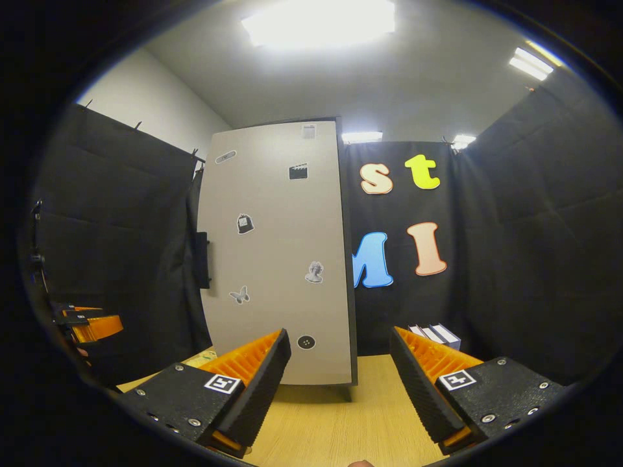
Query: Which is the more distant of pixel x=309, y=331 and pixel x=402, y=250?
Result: Of the pair pixel x=309, y=331 and pixel x=402, y=250, the one farther out is pixel x=402, y=250.
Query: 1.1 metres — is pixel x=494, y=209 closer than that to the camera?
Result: Yes
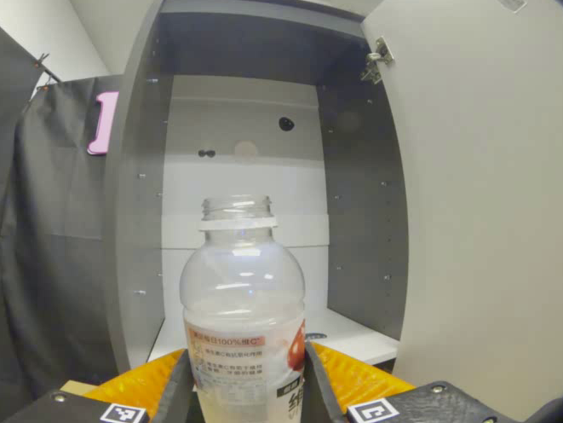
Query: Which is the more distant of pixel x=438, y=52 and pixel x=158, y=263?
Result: Of the pair pixel x=438, y=52 and pixel x=158, y=263, the one farther out is pixel x=158, y=263.
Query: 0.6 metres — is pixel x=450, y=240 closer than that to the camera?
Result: Yes
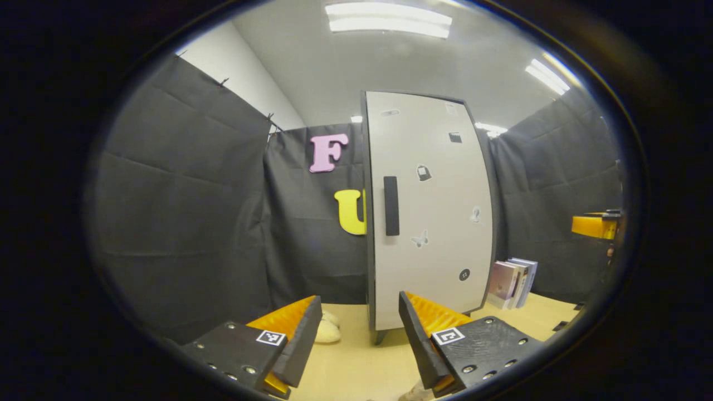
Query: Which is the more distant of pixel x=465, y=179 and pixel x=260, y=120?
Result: Of the pair pixel x=465, y=179 and pixel x=260, y=120, the one farther out is pixel x=260, y=120.
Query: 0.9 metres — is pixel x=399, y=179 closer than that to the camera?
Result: Yes
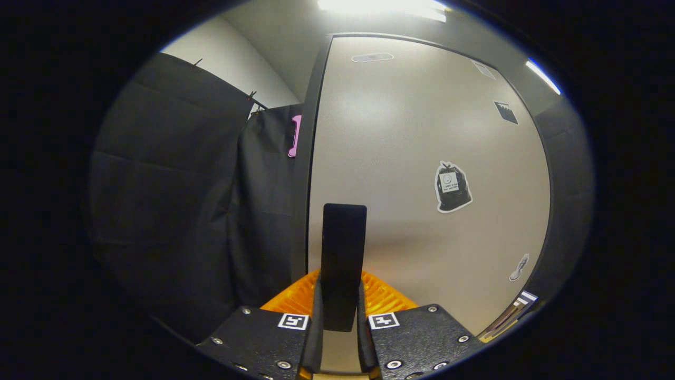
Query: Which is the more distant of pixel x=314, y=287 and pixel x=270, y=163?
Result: Of the pair pixel x=314, y=287 and pixel x=270, y=163, the one farther out is pixel x=270, y=163.
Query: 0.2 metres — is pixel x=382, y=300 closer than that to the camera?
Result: Yes
